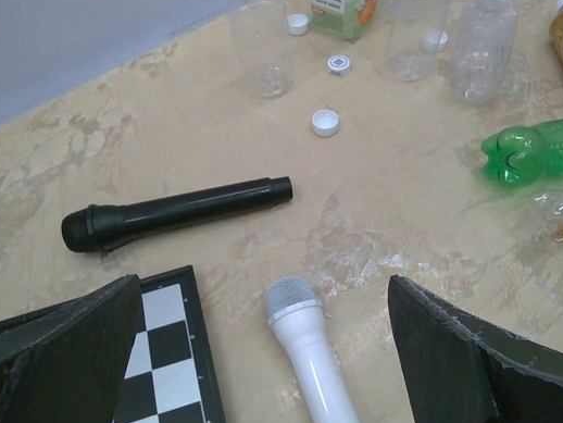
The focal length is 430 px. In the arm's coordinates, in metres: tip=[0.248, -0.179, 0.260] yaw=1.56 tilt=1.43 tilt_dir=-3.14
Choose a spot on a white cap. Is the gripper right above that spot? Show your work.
White cap: at (326, 121)
Spot straight below the gripper: (300, 405)
Gap right in the image ≈ 0.039 m
Gap up in the image ≈ 0.306 m
Image right, in the arm's axes = (cos(yaw), sin(yaw)) = (cos(1.56), sin(1.56)) = (0.011, 1.000)
Image up, in the arm's axes = (-sin(yaw), cos(yaw)) = (-1.000, 0.011)
Move = gap right * image right + gap up * image up = 0.039 * (0.011, 1.000) + 0.306 * (-1.000, 0.011) = (-0.306, 0.042) m
Goal = tip + move = (0.248, -0.179) + (-0.306, 0.042) = (-0.058, -0.137) m
Length of the move = sqrt((-0.306)^2 + 0.042^2) = 0.309 m
Lined up (within 0.02 m)? 0.309 >= 0.02, so no
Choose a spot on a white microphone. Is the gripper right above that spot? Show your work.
White microphone: at (295, 309)
Spot straight below the gripper: (300, 405)
Gap right in the image ≈ -0.001 m
Gap up in the image ≈ 0.066 m
Image right, in the arm's axes = (cos(yaw), sin(yaw)) = (cos(1.56), sin(1.56)) = (0.011, 1.000)
Image up, in the arm's axes = (-sin(yaw), cos(yaw)) = (-1.000, 0.011)
Move = gap right * image right + gap up * image up = -0.001 * (0.011, 1.000) + 0.066 * (-1.000, 0.011) = (-0.066, 0.000) m
Goal = tip + move = (0.248, -0.179) + (-0.066, 0.000) = (0.182, -0.179) m
Length of the move = sqrt((-0.066)^2 + 0.000^2) = 0.066 m
Lined up (within 0.02 m)? 0.066 >= 0.02, so no
